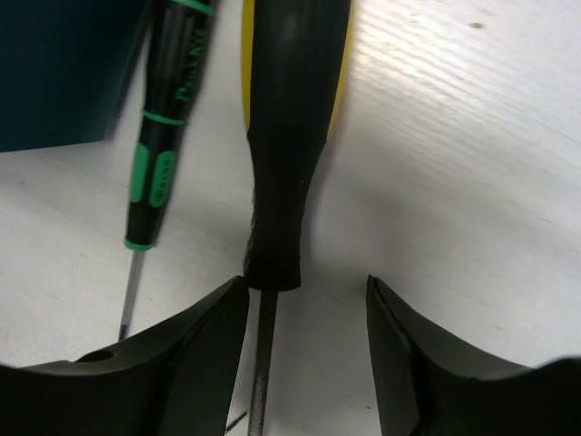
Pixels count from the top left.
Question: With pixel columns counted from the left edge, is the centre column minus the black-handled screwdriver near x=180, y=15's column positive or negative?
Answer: Positive.

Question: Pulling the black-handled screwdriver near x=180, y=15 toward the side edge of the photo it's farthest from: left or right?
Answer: Right.

